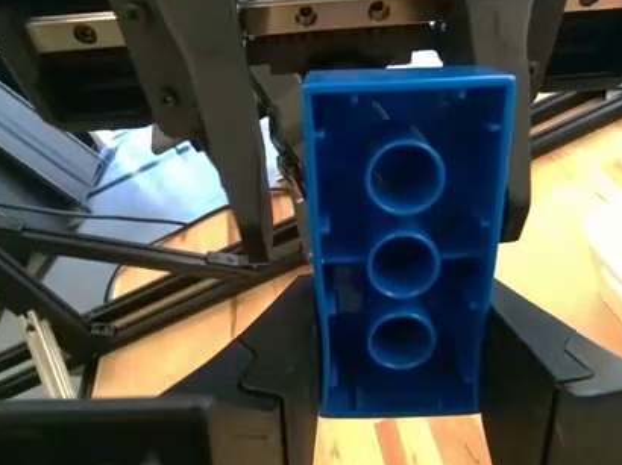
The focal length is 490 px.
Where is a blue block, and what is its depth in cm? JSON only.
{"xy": [407, 276], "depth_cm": 9.0}
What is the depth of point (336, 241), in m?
0.089
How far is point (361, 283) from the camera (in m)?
0.094
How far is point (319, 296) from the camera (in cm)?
9.0
